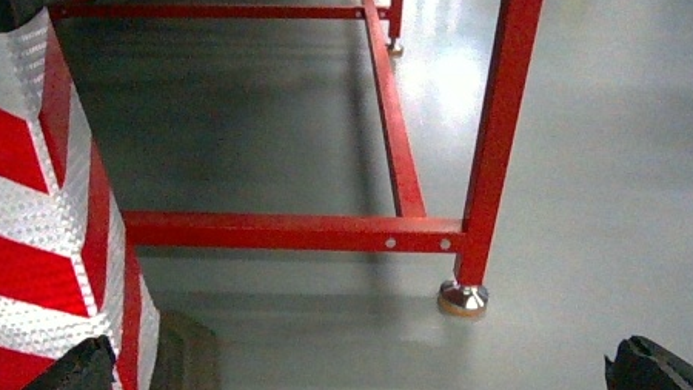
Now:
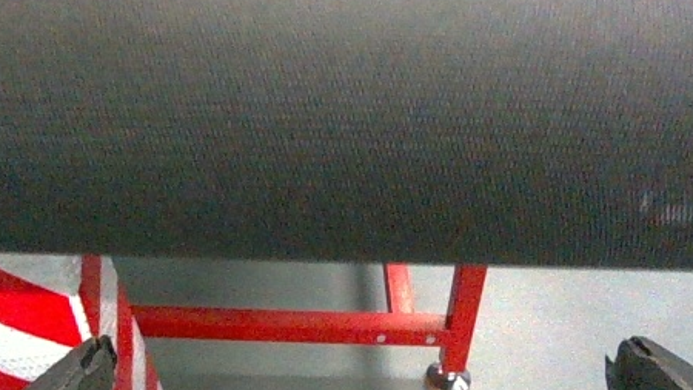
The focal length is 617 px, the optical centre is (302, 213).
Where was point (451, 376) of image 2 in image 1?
[467, 291]
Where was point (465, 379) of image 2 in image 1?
[483, 295]
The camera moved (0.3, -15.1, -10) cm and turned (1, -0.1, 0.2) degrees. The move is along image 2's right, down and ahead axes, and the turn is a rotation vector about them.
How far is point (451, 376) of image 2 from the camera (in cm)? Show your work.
Same point in image 1: (467, 291)
Lens distortion: small
Corrected for the turn = (467, 291) rotated by (-1, 0.1, -0.2) degrees = (469, 301)
Parallax in y = 301 - 376 = -75 px
Pixels from centre = 301 - 213 = 88 px
Depth = (focal length * move down - pixels from centre * move ahead) / parallax = (617 * (-15.1) - 88 * (-10)) / (-75) = (-9316.7 - (-880)) / (-75) = -8436.7 / (-75) = 112.5 cm
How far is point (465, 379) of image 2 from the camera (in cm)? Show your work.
Same point in image 1: (483, 295)
Lens distortion: small
Corrected for the turn = (483, 295) rotated by (-1, 0.1, -0.2) degrees = (485, 305)
Parallax in y = 305 - 379 = -74 px
Pixels from centre = 305 - 213 = 92 px
Depth = (focal length * move down - pixels from centre * move ahead) / parallax = (617 * (-15.1) - 92 * (-10)) / (-74) = (-9316.7 - (-920)) / (-74) = -8396.7 / (-74) = 113.5 cm
